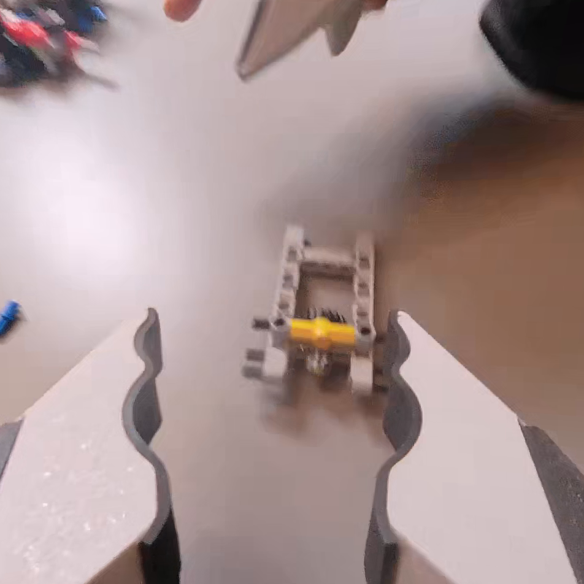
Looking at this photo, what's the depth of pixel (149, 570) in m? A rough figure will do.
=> 0.06 meters
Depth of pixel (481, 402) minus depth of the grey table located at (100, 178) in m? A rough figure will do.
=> -0.17 meters
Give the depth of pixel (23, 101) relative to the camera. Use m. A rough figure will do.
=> 0.30 meters
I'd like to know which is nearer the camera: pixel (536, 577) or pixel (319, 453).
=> pixel (536, 577)
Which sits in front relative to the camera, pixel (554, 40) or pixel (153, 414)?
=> pixel (153, 414)
